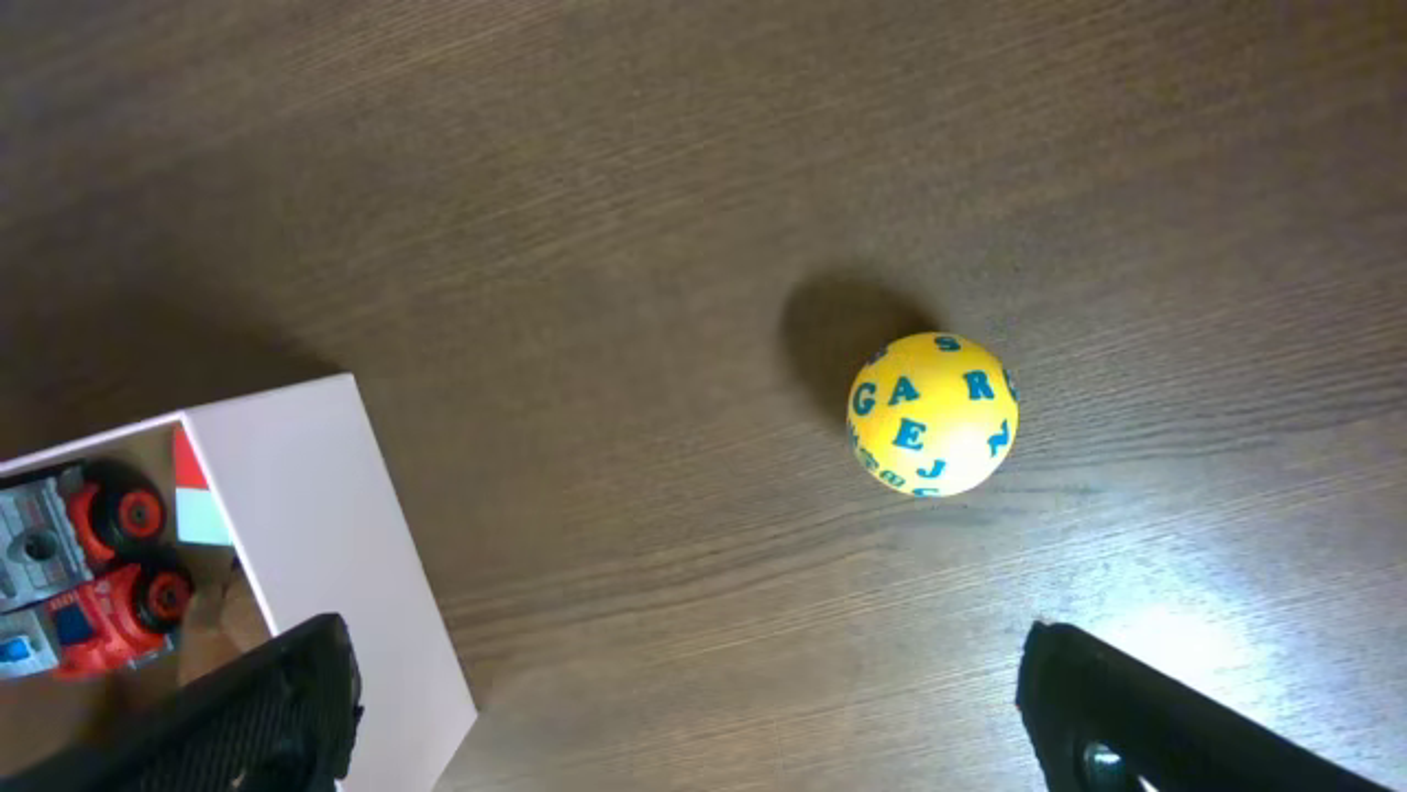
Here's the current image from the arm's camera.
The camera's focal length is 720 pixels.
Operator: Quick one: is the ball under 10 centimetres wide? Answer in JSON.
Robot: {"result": true}
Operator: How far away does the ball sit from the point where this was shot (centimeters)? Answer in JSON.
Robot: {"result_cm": 26.1}
